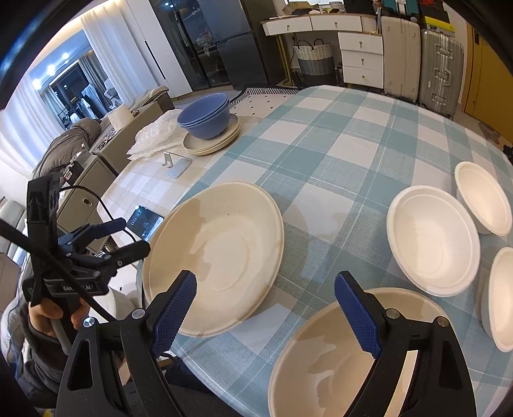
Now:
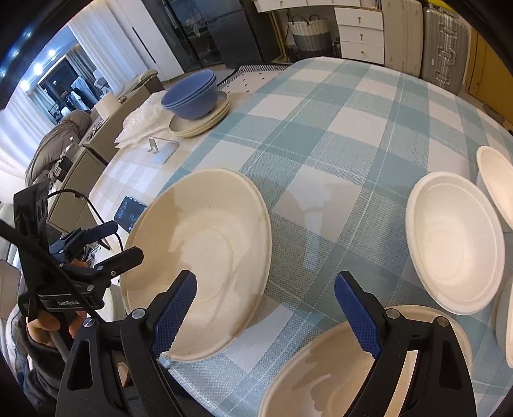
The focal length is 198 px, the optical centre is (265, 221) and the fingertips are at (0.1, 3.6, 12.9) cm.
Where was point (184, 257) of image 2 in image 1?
[205, 256]
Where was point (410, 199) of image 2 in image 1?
[390, 208]
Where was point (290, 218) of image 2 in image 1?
[295, 225]
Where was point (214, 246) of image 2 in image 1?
[233, 246]
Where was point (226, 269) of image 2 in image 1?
[242, 264]
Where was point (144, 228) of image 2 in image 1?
[165, 233]
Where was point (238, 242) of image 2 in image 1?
[254, 242]
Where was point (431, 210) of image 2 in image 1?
[411, 217]
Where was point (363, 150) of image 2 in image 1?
[356, 171]
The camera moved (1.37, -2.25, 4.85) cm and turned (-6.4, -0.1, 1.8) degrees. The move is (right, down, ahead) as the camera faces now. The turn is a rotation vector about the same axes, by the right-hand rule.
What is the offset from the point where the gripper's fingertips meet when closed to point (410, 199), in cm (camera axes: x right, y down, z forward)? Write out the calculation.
In image 1: (390, 208)
Lens distortion: too large to triangulate
Estimated depth: about 14.2 cm
Right of the camera: about 13.1 cm
Down from the camera: about -2.0 cm
Offset = (right, down, depth) - fingertips = (13.1, -2.0, 14.2) - (0.1, 3.6, 12.9) = (13.0, -5.6, 1.3) cm
Between the fingers? no
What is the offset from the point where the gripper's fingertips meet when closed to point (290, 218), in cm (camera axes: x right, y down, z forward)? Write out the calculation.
In image 1: (295, 225)
Lens distortion: small
Without the rotation = (295, 225) rotated by (6.4, 0.1, -1.8) degrees = (295, 202)
Disparity in y = 202 - 218 = -16 px
Pixels from centre = 202 - 221 = -19 px
Depth = (focal length * move down - pixels from centre * move ahead) / disparity = (198 * (-2.25) - (-19) * 4.85) / (-16) = (-445.5 - (-92.15)) / (-16) = -353.35 / (-16) = 22.1 cm
Right of the camera = (x - centre x) * depth / focal length = (290 - 265) * 22.1 / 198 = 2.8 cm
Down from the camera = (y - centre y) * depth / focal length = (218 - 221) * 22.1 / 198 = -0.3 cm
Offset = (right, down, depth) - fingertips = (2.8, -0.3, 22.1) - (0.1, 3.6, 12.9) = (2.7, -3.9, 9.2) cm
Between the fingers? no
